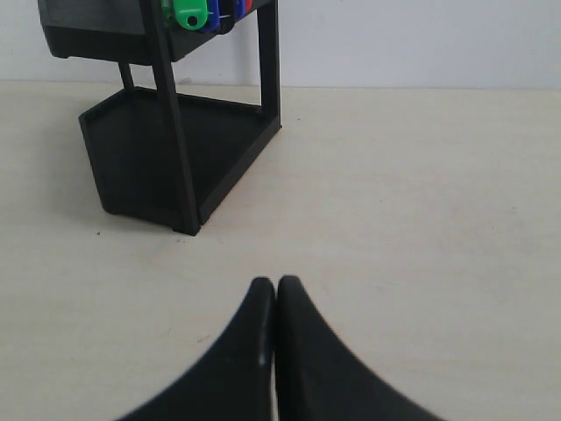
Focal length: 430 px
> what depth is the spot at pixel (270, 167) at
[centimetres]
49.1
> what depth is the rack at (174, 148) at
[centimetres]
35.1
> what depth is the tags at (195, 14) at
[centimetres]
29.2
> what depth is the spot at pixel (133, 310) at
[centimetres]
33.1
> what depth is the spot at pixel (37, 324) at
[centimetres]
32.4
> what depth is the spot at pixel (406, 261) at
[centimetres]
36.5
